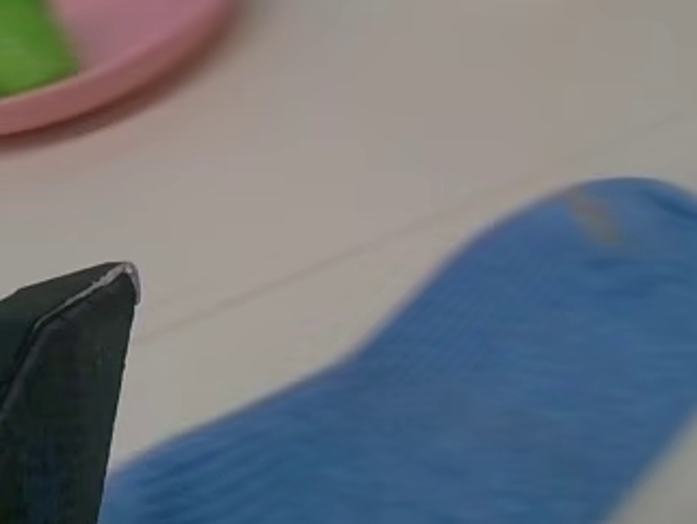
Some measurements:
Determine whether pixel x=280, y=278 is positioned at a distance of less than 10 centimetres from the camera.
nope
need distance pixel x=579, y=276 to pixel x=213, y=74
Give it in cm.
About 20.2 centimetres, straight-line.
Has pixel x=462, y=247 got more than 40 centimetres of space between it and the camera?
nope
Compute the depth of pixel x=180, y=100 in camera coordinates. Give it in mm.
357 millimetres.
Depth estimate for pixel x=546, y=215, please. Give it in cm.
The depth is 25.1 centimetres.
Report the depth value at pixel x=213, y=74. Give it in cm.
It's roughly 37.1 centimetres from the lens.
